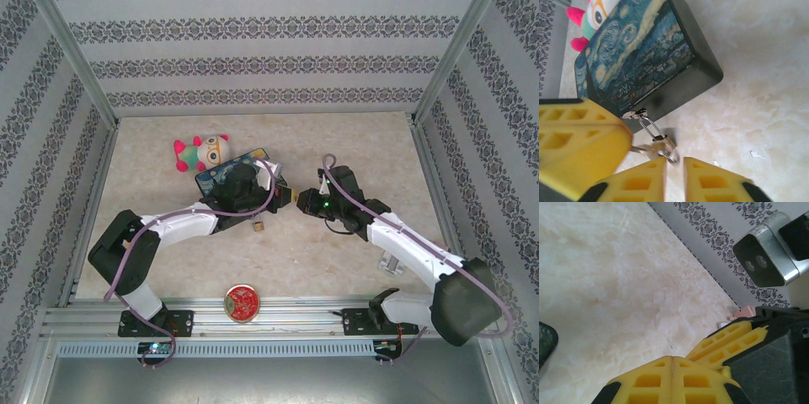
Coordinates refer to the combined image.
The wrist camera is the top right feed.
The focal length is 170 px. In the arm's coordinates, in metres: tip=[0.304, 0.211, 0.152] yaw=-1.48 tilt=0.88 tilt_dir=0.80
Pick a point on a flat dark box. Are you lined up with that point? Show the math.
Flat dark box: at (640, 54)
Going straight down, the gripper lands at: (746, 146)
Offset right in the picture ≈ -0.097 m
Offset up in the picture ≈ 0.115 m
Picture right, in the arm's axes = (cos(yaw), sin(yaw)) = (cos(-1.48), sin(-1.48)) = (0.091, -0.996)
Picture up, in the arm's axes = (-sin(yaw), cos(yaw)) = (0.996, 0.091)
Move = offset right * picture right + offset up * picture up = -0.097 * (0.091, -0.996) + 0.115 * (0.996, 0.091) = (0.106, 0.107) m
Goal = tip + move = (0.304, 0.211) + (0.106, 0.107) = (0.410, 0.318) m
Distance to move = sqrt(0.106^2 + 0.107^2) = 0.151 m
Lined up (within 0.02 m)? 0.151 >= 0.02, so no
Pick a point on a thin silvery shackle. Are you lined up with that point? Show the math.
Thin silvery shackle: at (659, 131)
Going straight down, the gripper lands at: (746, 146)
Offset right in the picture ≈ -0.115 m
Offset up in the picture ≈ 0.019 m
Picture right, in the arm's axes = (cos(yaw), sin(yaw)) = (cos(-1.48), sin(-1.48)) = (0.091, -0.996)
Picture up, in the arm's axes = (-sin(yaw), cos(yaw)) = (0.996, 0.091)
Move = offset right * picture right + offset up * picture up = -0.115 * (0.091, -0.996) + 0.019 * (0.996, 0.091) = (0.008, 0.116) m
Goal = tip + move = (0.304, 0.211) + (0.008, 0.116) = (0.312, 0.327) m
Distance to move = sqrt(0.008^2 + 0.116^2) = 0.116 m
Lined up (within 0.02 m)? 0.116 >= 0.02, so no
